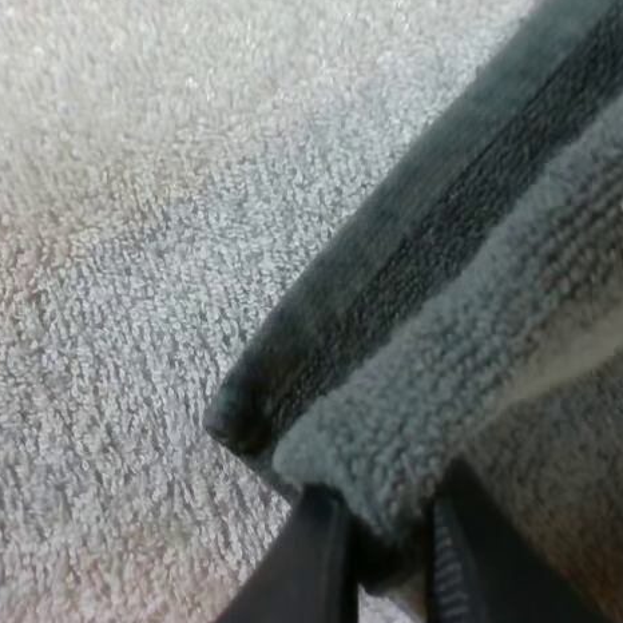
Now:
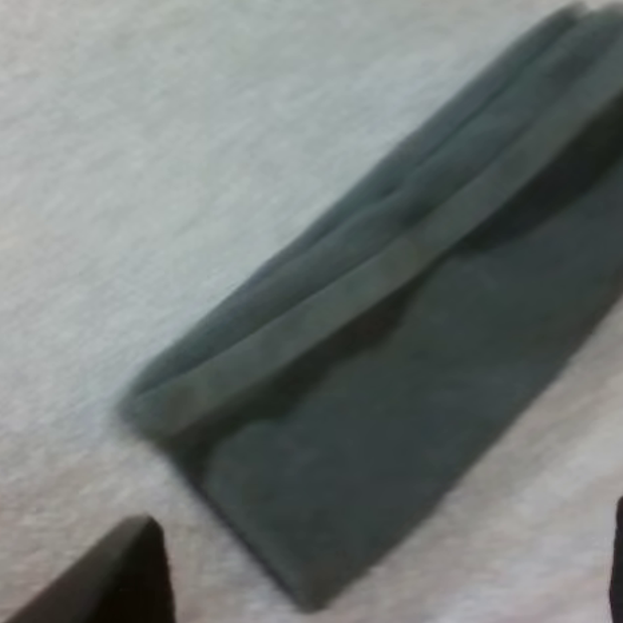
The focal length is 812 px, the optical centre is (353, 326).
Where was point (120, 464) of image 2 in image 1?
[184, 570]
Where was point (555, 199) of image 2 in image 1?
out of view
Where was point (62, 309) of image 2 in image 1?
[61, 322]
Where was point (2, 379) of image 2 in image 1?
out of view
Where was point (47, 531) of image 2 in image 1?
out of view
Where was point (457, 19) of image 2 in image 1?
out of view
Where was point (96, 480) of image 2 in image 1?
[150, 598]
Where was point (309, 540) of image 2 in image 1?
out of view
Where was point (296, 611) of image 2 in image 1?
out of view
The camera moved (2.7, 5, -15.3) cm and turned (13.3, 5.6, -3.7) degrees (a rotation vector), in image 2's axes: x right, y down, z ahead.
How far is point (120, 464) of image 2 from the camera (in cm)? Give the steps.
Match in image 1: (184, 570)
Lens distortion: small
With the camera's turn undone = (184, 570) rotated by (-13.3, -5.6, 3.7) degrees = (52, 790)
Parallax in y = 790 - 464 = 326 px
Pixels from centre = 790 - 326 = 464 px
Depth = (focal length * move down - pixels from centre * move ahead) / parallax = (812 * 5 - 464 * (-15.3)) / 326 = (4060 - (-7099.2)) / 326 = 11159.2 / 326 = 34.2 cm
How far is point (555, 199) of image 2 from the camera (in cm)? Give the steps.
Match in image 1: out of view, so can't triangulate
Depth by eye ~ 40.1 cm
